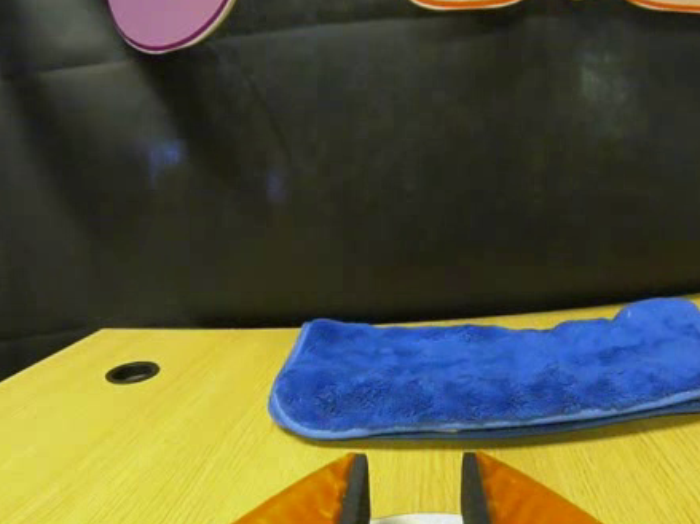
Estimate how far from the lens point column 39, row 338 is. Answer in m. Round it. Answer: 0.58
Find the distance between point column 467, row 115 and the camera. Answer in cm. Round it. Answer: 45
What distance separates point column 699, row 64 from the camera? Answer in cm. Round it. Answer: 38
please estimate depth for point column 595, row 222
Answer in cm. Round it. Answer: 46
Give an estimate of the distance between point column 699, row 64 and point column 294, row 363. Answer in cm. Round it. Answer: 49
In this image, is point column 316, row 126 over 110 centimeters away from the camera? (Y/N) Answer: N.
